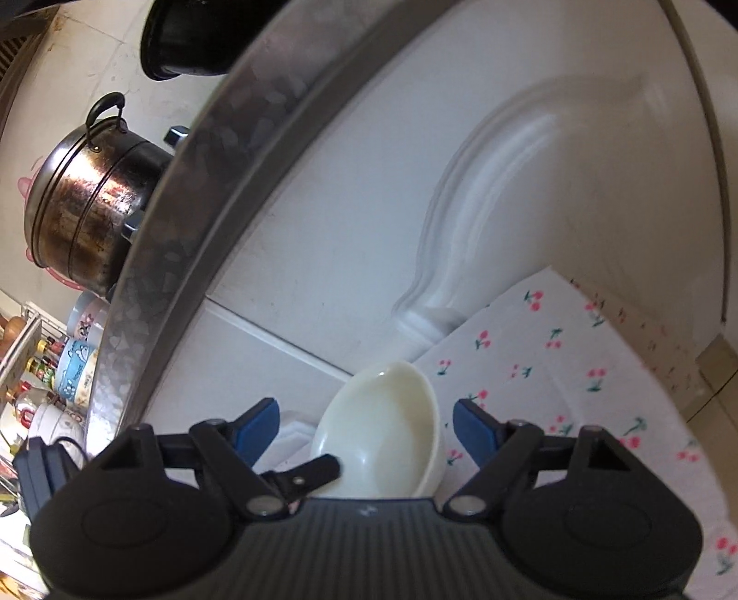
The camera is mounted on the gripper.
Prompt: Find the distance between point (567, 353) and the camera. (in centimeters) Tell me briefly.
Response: 15.1 cm, roughly.

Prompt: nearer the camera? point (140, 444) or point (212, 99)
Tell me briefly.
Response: That's point (140, 444).

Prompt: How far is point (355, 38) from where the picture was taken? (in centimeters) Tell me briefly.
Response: About 9.8 cm from the camera.

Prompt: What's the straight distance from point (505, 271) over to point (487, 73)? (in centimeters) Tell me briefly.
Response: The distance is about 11.9 cm.

